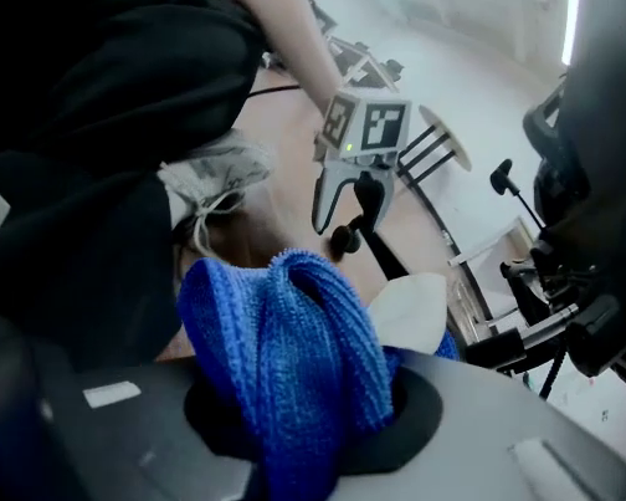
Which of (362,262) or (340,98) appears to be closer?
(340,98)

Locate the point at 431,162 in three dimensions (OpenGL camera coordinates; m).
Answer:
(1.594, 1.178, -2.111)

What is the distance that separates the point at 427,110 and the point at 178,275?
2583mm

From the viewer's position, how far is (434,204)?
7.342ft

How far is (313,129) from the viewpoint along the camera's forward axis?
879 millimetres

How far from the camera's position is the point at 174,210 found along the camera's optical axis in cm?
17.2

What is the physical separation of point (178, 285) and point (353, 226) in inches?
13.64

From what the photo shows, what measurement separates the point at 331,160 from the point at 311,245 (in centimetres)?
20.5

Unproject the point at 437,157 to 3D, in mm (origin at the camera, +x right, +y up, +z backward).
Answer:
(1662, 1231, -2046)

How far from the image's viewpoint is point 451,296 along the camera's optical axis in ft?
3.396

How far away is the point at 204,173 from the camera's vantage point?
0.208m

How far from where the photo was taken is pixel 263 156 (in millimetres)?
276

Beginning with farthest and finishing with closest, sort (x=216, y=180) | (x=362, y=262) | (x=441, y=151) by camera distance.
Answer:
(x=441, y=151) → (x=362, y=262) → (x=216, y=180)

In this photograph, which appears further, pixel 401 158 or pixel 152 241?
pixel 401 158

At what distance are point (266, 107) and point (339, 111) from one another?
2.310 feet

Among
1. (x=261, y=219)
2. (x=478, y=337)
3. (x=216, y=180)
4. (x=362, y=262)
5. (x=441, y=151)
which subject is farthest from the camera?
(x=441, y=151)

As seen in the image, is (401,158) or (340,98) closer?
(340,98)

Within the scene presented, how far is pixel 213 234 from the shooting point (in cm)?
26.2

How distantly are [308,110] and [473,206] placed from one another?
227.5 cm

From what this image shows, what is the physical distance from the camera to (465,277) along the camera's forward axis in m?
1.828

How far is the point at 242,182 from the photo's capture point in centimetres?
26.4

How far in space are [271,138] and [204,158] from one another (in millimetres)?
406

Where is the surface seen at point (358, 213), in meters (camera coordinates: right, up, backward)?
(0.160, 0.132, -0.644)
